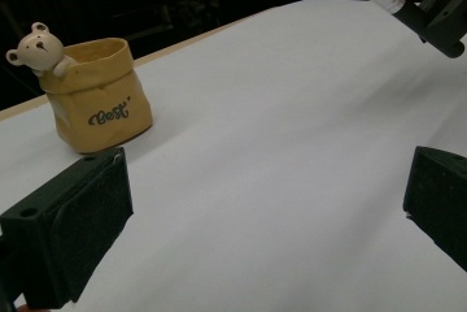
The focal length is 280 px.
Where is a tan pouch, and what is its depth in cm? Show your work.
Position in the image: (97, 99)
Edge pixels: (53, 109), (136, 79)
Apparent size = sqrt((136 - 53)^2 + (109 - 79)^2) = 88 px
True size: about 7.0 cm
Depth = focal length * true size / apparent size = 280 * 7.0 / 88 = 22.3 cm
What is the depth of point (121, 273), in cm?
15.8
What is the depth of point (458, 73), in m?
0.298
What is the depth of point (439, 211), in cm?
7.8
